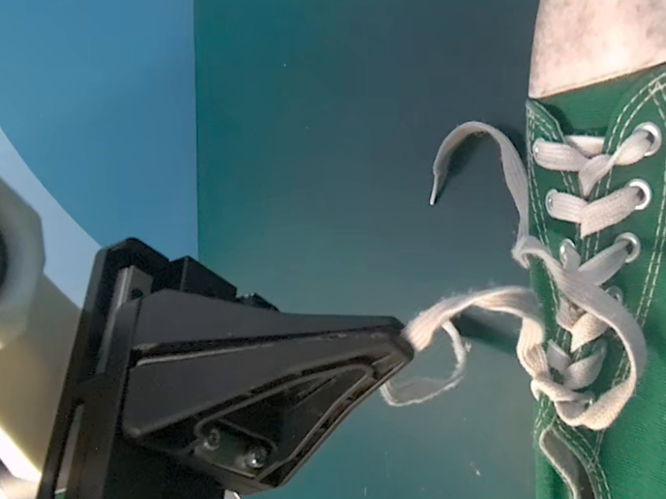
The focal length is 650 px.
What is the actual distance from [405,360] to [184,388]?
62 millimetres

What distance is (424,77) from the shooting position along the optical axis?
364 mm

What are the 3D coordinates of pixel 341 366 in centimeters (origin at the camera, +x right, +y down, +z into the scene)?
(0.4, 3.3, 20.4)

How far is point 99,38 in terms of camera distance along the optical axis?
29.81 inches

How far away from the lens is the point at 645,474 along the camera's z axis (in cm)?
19.4

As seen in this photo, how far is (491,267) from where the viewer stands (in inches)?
12.47

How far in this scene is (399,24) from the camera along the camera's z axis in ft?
1.27

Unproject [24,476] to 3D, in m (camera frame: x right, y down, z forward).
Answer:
(-0.084, 0.062, 0.220)

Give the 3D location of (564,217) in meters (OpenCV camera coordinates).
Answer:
(0.078, -0.011, 0.213)

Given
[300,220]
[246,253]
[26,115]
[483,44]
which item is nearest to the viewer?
[483,44]

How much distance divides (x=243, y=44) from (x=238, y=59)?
0.02 m

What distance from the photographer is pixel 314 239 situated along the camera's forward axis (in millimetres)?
505

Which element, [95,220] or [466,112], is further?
[95,220]

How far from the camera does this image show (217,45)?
68.3 centimetres

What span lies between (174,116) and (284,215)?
278 mm

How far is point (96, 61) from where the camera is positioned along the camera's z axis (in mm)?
760

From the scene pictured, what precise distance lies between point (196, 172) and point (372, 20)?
0.39 metres

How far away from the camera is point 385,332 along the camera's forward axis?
0.20 meters

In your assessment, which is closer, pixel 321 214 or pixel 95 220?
pixel 321 214

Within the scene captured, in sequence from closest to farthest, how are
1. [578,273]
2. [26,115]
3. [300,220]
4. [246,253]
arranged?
[578,273], [300,220], [246,253], [26,115]

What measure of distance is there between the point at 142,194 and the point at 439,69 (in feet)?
1.67

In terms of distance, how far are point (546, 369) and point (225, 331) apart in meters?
0.10

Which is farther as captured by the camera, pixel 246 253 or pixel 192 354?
pixel 246 253
